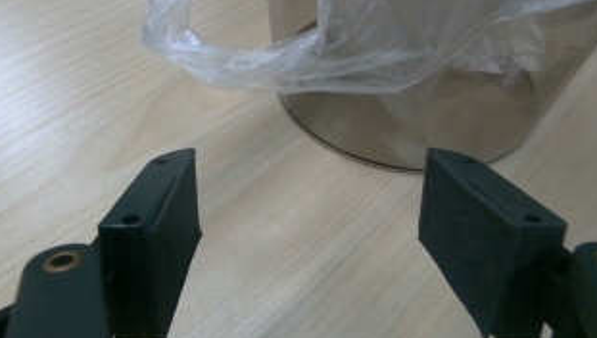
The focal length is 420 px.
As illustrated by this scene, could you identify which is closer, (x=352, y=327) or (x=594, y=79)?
(x=352, y=327)

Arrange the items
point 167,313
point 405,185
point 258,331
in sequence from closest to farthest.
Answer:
point 167,313, point 258,331, point 405,185

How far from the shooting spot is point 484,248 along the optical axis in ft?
0.260

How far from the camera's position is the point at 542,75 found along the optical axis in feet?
0.550

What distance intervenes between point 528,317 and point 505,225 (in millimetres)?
17

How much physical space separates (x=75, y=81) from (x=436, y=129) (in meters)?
0.194

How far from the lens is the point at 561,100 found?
0.227 metres

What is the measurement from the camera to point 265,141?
8.04 inches

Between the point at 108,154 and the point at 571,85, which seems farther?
the point at 571,85

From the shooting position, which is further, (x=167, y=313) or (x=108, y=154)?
(x=108, y=154)

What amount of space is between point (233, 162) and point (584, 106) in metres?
0.186

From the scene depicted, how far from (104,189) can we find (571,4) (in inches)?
7.07

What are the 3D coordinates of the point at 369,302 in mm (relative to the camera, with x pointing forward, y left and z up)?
(156, -26, -49)

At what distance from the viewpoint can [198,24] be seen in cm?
26.7

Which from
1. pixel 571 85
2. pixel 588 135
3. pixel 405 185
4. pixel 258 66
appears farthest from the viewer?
pixel 571 85

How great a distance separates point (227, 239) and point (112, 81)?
4.89 inches

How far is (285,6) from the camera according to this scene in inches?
6.50

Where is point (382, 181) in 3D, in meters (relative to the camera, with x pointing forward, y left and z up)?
(0.191, -0.038, -0.005)

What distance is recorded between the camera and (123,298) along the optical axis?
0.072m

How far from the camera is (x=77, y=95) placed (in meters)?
0.221

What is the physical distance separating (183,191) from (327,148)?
120 mm

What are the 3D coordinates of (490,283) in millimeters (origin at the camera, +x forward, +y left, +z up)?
(78, -34, -20)

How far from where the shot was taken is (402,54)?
113 millimetres
